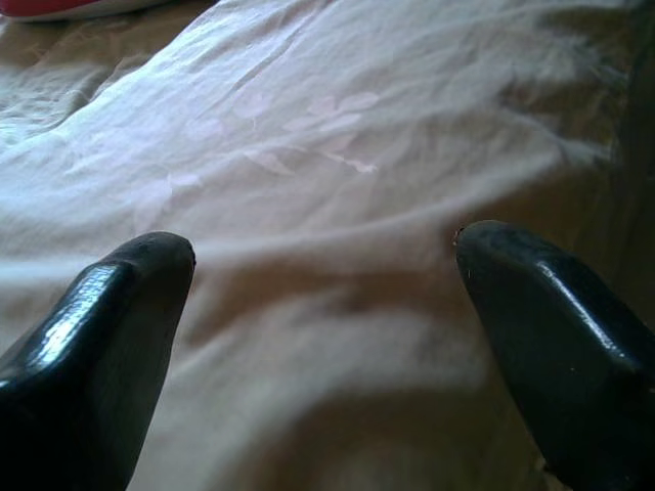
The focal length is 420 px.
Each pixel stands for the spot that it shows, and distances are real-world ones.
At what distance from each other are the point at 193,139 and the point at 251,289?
0.123 metres

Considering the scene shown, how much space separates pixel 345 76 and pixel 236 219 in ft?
0.359

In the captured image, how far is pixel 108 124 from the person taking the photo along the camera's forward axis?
27.1 cm

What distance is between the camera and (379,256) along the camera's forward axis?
13.2cm

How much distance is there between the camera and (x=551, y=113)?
0.170 metres

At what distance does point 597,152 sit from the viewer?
16.4 centimetres

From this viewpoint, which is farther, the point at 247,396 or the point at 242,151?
the point at 242,151

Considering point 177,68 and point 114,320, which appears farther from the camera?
point 177,68

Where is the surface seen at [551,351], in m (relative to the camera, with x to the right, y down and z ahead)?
(0.038, 0.019, 0.068)

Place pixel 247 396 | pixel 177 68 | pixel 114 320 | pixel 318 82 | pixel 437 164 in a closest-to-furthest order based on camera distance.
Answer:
pixel 114 320 < pixel 247 396 < pixel 437 164 < pixel 318 82 < pixel 177 68

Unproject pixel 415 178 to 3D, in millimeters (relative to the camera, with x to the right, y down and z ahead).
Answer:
(33, -23, 152)

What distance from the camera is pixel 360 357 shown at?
0.115 meters

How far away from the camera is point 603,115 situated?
0.583 ft

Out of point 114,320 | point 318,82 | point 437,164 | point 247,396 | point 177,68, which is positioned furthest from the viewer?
point 177,68

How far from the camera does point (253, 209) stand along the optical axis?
16.4cm

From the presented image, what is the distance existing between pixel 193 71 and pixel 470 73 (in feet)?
0.645

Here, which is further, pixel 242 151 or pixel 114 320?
pixel 242 151

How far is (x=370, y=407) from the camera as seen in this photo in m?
0.108

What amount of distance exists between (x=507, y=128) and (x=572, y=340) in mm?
122

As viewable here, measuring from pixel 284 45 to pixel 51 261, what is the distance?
0.194 m

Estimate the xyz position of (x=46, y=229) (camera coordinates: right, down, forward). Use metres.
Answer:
(-0.138, -0.005, 0.200)

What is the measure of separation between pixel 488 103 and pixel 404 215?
0.075 m

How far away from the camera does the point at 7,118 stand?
565 mm
